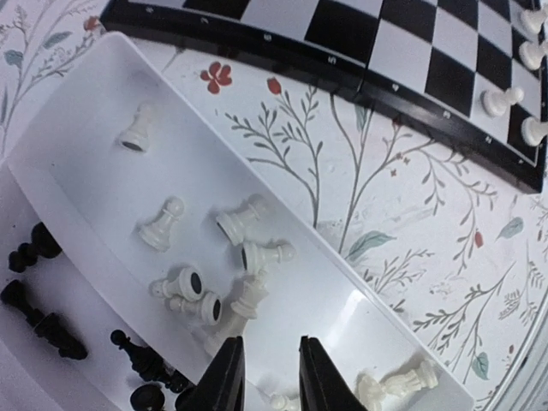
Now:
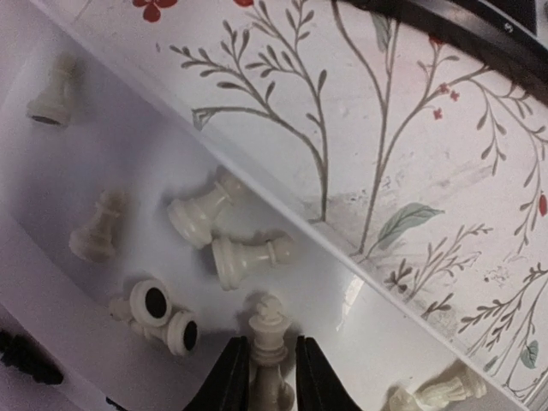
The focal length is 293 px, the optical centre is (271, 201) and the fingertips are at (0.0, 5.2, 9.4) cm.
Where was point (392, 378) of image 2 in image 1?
[360, 366]
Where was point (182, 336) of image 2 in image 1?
[213, 308]
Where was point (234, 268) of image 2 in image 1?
[257, 259]
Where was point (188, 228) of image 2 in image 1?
[232, 229]
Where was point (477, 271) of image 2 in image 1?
[423, 284]
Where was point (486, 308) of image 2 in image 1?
[434, 316]
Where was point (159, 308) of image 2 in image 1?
[198, 287]
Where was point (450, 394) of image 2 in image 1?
[408, 383]
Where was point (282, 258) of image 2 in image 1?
[286, 258]
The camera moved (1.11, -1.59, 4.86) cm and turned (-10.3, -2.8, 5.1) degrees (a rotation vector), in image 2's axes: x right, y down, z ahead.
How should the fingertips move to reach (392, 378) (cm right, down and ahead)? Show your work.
Match in image 1: (360, 366)
Lens distortion: too large to triangulate
Estimated depth ≈ 10.3 cm
Right of the camera ≈ 5.2 cm
Down from the camera ≈ 7.7 cm
From the fingertips = (right, down, depth) − fingertips = (5.2, 7.7, 10.3) − (0.0, 5.2, 9.4) = (5.2, 2.5, 0.9) cm
Between the fingers? no
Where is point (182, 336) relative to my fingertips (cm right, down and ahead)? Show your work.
Match in image 1: (213, 308)
Lens distortion: significant, but it mostly cancels in the depth
Without the rotation = (213, 308) rotated by (10.3, 2.8, -5.1) degrees = (237, 255)
Shift in y = 255 − 336 = -81 px
Pixels from centre = 255 − 201 = 54 px
Depth = (focal length × move down − pixels from centre × move ahead) ÷ shift = (293 × (-1.59) − 54 × 4.86) ÷ (-81) = (-465.87 − 262.44) ÷ (-81) = -728.31 ÷ (-81) = 9.0 cm
Right of the camera ≈ -3.0 cm
Down from the camera ≈ 4.6 cm
From the fingertips = (right, down, depth) − fingertips = (-3.0, 4.6, 9.0) − (0.0, 5.2, 9.4) = (-3.0, -0.6, -0.4) cm
Between the fingers? maybe
